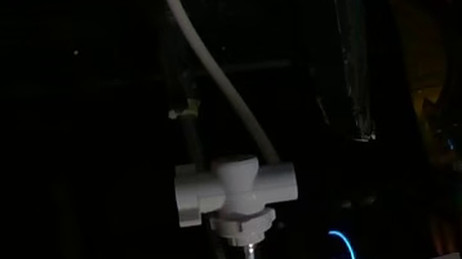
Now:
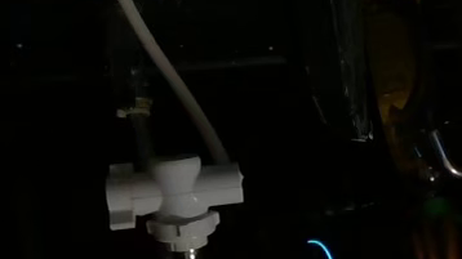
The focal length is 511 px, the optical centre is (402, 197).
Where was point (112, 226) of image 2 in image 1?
[182, 223]
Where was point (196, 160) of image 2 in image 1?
[255, 160]
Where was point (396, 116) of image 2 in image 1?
[430, 111]
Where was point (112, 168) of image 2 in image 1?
[178, 168]
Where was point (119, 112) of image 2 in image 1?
[170, 114]
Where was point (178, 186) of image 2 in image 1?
[239, 185]
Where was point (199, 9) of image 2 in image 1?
[240, 12]
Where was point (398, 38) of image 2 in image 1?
[430, 35]
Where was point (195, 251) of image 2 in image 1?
[253, 246]
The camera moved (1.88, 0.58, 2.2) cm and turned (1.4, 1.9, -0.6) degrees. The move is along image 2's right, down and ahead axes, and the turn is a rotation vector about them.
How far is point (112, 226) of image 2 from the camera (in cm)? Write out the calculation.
In image 1: (182, 223)
Lens distortion: small
Corrected for the turn = (182, 223) rotated by (-1.4, -1.9, 0.6) degrees = (161, 234)
Disparity in x = 161 - 112 = 49 px
Pixels from centre = 161 - 402 = -241 px
Depth = (focal length · move right - pixels from centre · move ahead) / disparity = (511 · 1.88 - (-241) · 2.2) / 49 = (960.68 - (-530.2)) / 49 = 1490.88 / 49 = 30.4 cm
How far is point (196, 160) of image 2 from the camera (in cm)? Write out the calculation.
In image 1: (255, 160)
Lens distortion: small
Corrected for the turn = (255, 160) rotated by (-1.4, -1.9, 0.6) degrees = (237, 171)
Disparity in x = 237 - 196 = 41 px
Pixels from centre = 237 - 402 = -165 px
Depth = (focal length · move right - pixels from centre · move ahead) / disparity = (511 · 1.88 - (-165) · 2.2) / 41 = (960.68 - (-363)) / 41 = 1323.68 / 41 = 32.3 cm
